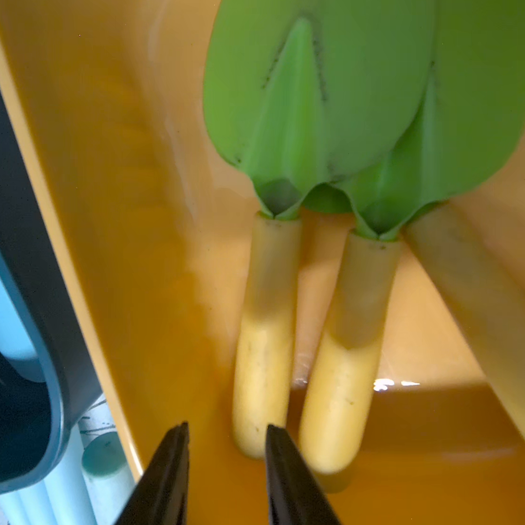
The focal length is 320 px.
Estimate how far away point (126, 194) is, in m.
0.120
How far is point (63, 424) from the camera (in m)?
0.113
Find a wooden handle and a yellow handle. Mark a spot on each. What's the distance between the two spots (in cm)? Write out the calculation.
Wooden handle: at (265, 355), depth ≈ 11.9 cm
Yellow handle: at (344, 372), depth ≈ 11.2 cm
Gap across the image ≈ 2.7 cm
Depth gap = 11.9 − 11.2 = 0.7 cm
Total distance = √(gap across the image² + depth gap²) = √(2.7² + 0.7²) = 2.8 cm
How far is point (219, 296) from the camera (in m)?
0.151
